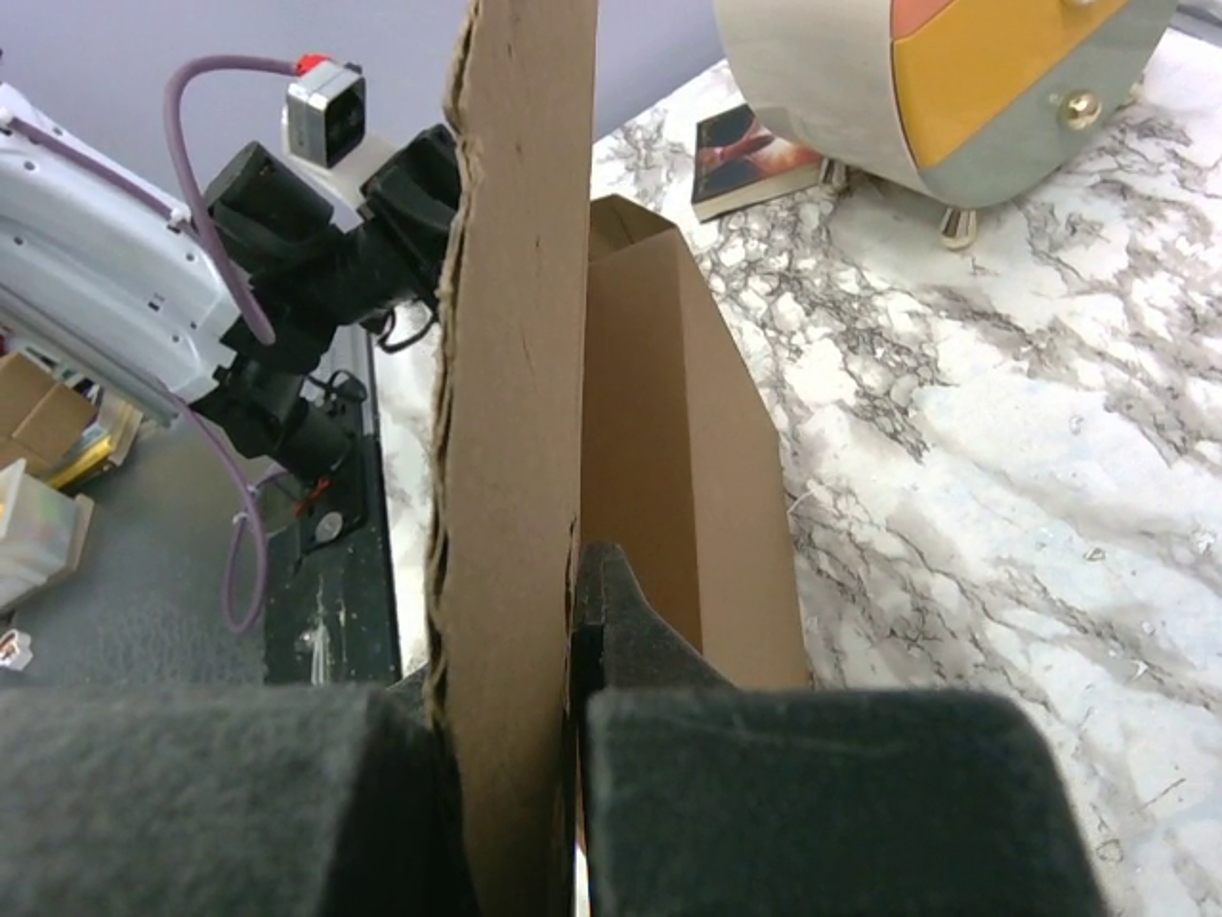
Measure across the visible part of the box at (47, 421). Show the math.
True size ≈ 11.1 cm
Edge pixels: (47, 373), (47, 469)
Size in the image = 469 - 373 = 96 px
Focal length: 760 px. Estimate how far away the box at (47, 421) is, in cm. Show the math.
Distance = focal length · true size / size in the image = 760 · 11.1 / 96 = 87.9 cm
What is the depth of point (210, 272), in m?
0.496
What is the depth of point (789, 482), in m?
0.475
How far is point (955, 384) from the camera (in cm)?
45.9
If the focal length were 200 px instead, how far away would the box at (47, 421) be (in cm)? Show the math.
Distance = focal length · true size / size in the image = 200 · 11.1 / 96 = 23.1 cm
